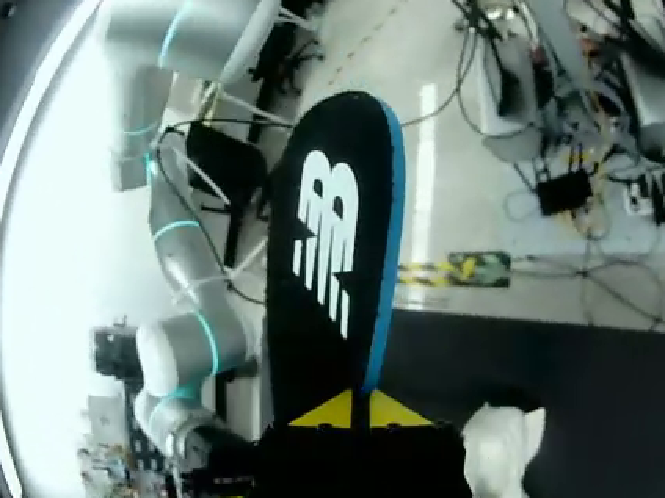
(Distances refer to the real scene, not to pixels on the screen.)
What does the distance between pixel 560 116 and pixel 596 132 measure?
0.137m

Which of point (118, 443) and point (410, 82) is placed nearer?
point (410, 82)

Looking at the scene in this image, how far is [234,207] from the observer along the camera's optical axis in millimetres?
2454

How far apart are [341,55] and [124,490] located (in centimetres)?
458.8

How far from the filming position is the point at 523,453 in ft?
0.970

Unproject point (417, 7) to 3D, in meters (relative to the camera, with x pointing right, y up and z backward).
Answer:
(0.559, 1.771, -1.870)

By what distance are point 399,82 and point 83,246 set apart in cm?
280.8

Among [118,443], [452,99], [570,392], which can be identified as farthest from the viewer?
[118,443]

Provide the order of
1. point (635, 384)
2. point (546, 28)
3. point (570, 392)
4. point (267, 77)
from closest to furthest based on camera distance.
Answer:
point (635, 384) → point (570, 392) → point (546, 28) → point (267, 77)

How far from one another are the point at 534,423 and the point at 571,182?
0.885m

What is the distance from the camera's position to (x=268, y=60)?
283.4 centimetres

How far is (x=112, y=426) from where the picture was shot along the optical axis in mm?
2051

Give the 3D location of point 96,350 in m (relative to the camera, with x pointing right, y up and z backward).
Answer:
(-1.880, -0.746, -2.032)

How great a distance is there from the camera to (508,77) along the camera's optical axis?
2.911 feet

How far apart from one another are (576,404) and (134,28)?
0.648 meters

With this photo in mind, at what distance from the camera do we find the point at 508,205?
1096 mm

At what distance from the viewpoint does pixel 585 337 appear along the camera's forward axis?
12.42 inches

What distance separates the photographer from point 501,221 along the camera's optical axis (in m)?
1.119

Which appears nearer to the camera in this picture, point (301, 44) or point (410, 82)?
point (410, 82)

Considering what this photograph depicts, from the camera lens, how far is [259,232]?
287.7 centimetres

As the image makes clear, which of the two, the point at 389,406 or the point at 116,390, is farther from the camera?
the point at 116,390

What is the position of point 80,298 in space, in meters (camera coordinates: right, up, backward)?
(-2.216, -0.383, -2.258)

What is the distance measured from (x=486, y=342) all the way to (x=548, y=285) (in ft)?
2.524
